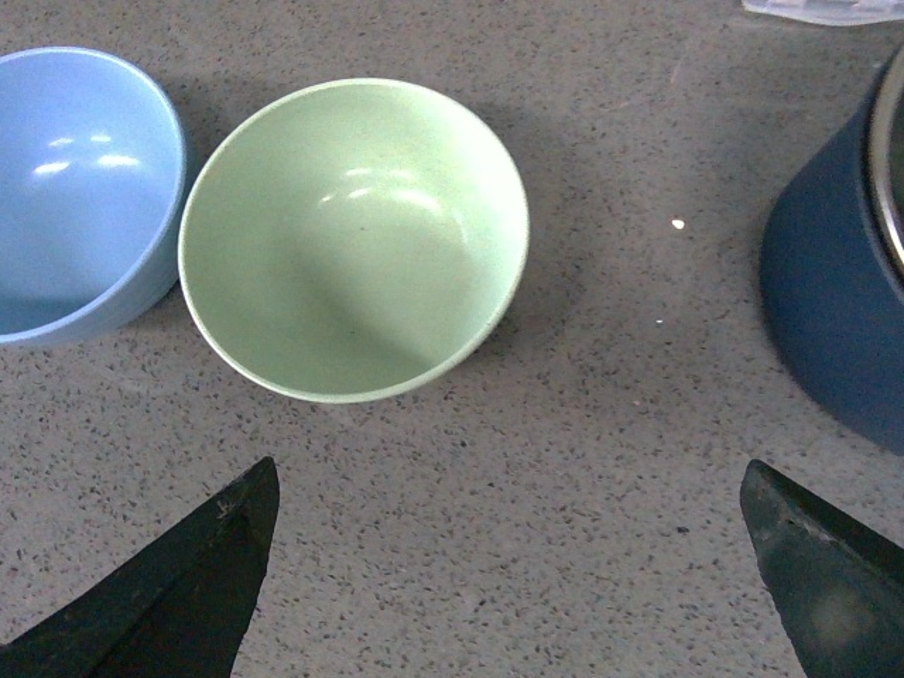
**Question:** From the camera's view, to reach the green bowl seen at (353, 239), which way must the navy pot seen at (834, 254) travel horizontally? Answer in JSON.
**Answer:** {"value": "left"}

**Question:** Is 20 cm forward too far, in the sense that the gripper's fingertips would go past the navy pot seen at (834, 254)? Answer in JSON.
**Answer:** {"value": true}

